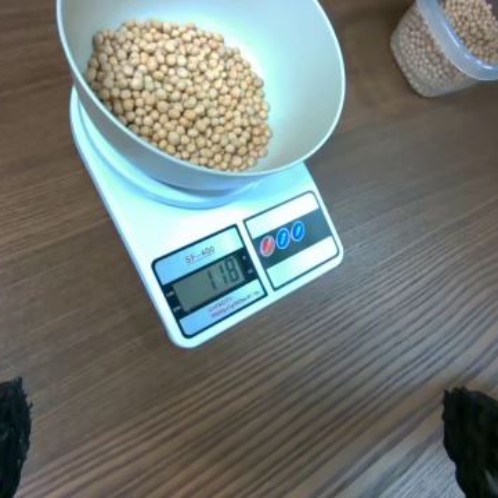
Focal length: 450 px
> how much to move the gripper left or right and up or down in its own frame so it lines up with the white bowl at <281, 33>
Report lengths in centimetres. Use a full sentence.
To center the white bowl at <281, 33> on the tool axis, the gripper moves 2.4 cm right and 7.0 cm up.
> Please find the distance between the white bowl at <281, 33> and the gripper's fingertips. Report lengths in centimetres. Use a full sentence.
The white bowl at <281, 33> is located 28.1 cm from the end effector's fingertips.
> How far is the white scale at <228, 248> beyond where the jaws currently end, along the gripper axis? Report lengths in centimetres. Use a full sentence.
The fingertips would draw even with the white scale at <228, 248> after a forward move of 20.6 cm.
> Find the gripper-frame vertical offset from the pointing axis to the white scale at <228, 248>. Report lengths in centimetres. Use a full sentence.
The up/down offset of the white scale at <228, 248> from the tool axis, in the gripper's frame, is 6.2 cm down.
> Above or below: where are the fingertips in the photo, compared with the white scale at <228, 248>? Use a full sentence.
The fingertips appear below the white scale at <228, 248> in the photo.
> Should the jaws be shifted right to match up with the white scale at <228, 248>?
No.
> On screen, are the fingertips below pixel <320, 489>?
No.
